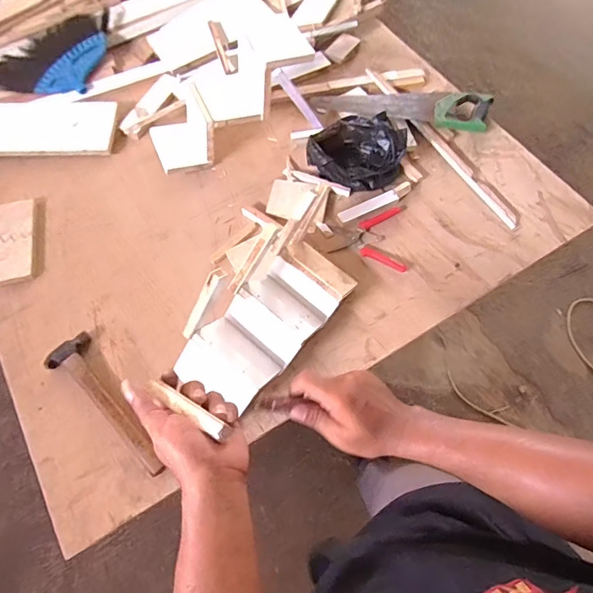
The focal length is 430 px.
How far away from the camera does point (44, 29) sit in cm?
112.4

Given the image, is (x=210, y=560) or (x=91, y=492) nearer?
(x=210, y=560)

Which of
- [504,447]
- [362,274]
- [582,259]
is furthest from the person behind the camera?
[582,259]

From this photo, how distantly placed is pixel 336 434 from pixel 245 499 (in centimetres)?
11.1

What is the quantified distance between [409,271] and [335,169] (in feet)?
0.880

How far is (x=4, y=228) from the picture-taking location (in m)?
0.907

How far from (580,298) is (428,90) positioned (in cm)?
98.8

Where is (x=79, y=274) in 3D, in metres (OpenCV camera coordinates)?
(-0.444, -0.046, 0.885)

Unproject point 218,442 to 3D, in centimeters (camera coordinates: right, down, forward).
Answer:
(-7.4, 13.9, 41.2)

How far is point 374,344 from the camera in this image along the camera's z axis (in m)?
0.808

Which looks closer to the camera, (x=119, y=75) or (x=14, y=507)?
(x=119, y=75)

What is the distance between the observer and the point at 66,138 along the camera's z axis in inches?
39.80

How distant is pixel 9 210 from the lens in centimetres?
93.2

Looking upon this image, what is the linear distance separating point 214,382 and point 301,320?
184 millimetres

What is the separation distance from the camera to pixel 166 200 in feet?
3.112

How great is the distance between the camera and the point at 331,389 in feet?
1.472

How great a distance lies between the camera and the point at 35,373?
0.798 meters

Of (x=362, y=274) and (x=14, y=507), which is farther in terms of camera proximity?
(x=14, y=507)

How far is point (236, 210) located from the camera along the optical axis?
93.1cm

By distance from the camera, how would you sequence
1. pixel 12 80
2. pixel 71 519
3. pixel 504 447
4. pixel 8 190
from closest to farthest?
pixel 504 447 → pixel 71 519 → pixel 8 190 → pixel 12 80

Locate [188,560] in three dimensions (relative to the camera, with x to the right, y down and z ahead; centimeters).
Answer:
(-9.1, 22.4, 36.7)

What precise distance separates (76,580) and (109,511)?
786mm

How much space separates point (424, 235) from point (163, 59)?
79.8 centimetres
